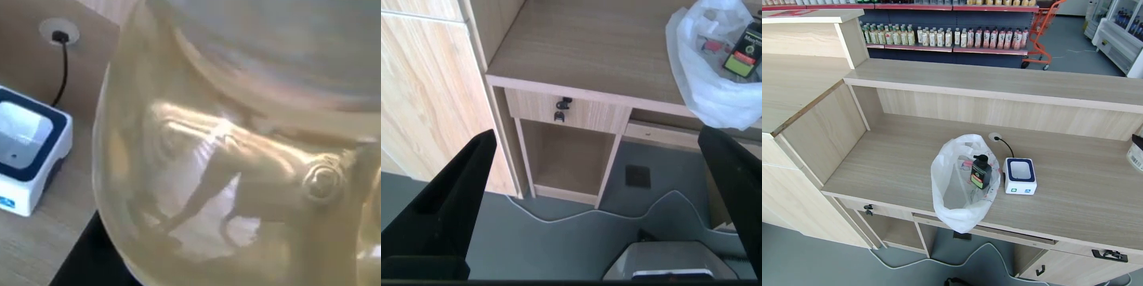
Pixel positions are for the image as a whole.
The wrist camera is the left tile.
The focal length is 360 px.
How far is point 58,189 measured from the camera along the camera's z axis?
17.31 inches

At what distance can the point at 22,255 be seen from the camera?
386 millimetres

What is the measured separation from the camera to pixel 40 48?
1.805ft

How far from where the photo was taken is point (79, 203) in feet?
1.441

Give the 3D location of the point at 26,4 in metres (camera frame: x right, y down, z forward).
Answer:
(-0.259, -0.219, 0.587)

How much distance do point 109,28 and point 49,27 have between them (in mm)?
95

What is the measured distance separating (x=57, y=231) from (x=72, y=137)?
0.430 ft

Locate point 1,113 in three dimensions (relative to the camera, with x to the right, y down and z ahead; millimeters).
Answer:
(-208, -33, 408)

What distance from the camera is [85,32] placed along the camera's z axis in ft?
1.935

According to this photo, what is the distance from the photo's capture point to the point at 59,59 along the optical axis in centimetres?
55.0

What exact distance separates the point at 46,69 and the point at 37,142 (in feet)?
0.556

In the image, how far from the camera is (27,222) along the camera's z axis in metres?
0.406

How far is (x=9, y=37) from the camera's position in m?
0.542

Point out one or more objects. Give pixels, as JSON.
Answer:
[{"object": "bottle", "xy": [235, 198]}]
